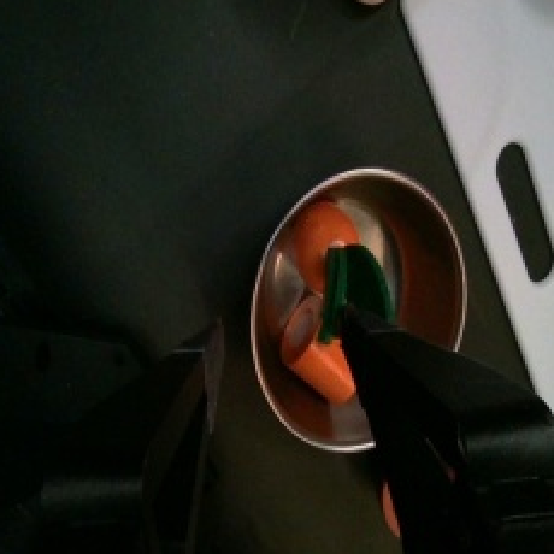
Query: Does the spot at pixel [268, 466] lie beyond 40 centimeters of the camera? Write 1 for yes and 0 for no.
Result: 0
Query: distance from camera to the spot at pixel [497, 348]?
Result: 28.9 centimeters
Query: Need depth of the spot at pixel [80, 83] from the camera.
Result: 20.4 centimeters
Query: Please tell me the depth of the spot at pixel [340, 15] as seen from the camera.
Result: 21.8 centimeters
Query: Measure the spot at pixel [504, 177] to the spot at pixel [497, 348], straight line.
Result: 9.8 centimeters
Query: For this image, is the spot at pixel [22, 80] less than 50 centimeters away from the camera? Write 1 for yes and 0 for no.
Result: 1
